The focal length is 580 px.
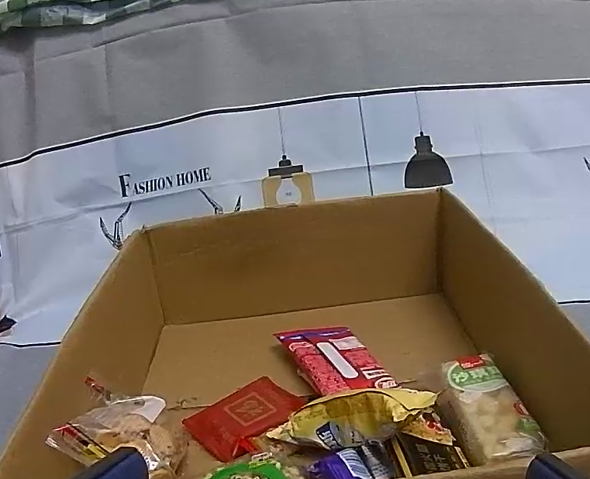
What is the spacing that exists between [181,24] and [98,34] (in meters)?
0.113

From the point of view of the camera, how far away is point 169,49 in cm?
70.7

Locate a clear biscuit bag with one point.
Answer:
[119, 431]

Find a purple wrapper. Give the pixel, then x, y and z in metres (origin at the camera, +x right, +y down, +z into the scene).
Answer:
(346,467), at (0.028, 0.127, 0.306)

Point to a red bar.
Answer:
(334, 362)

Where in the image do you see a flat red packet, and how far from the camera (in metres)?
(240, 415), 0.391 metres

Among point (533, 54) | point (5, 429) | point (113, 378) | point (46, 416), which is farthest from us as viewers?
point (533, 54)

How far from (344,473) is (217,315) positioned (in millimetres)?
270

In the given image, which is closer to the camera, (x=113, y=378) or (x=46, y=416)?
(x=46, y=416)

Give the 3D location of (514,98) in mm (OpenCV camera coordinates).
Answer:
(269, -184, 677)

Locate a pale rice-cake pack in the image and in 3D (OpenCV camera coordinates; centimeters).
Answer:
(484, 406), at (11.5, 10.0, 32.7)

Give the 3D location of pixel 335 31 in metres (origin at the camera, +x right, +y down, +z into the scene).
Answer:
(0.047, -0.262, 0.693)

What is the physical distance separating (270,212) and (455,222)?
6.25 inches

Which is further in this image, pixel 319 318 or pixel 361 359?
pixel 319 318

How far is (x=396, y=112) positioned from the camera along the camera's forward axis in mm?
689

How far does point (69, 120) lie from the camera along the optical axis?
0.718 metres

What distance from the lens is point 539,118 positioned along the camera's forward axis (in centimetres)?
67.0

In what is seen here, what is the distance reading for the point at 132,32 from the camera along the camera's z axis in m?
0.706

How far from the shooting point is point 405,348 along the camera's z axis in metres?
0.456

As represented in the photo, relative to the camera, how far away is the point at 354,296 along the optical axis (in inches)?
21.19

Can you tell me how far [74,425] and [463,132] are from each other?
0.557 meters

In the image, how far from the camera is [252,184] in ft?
2.302
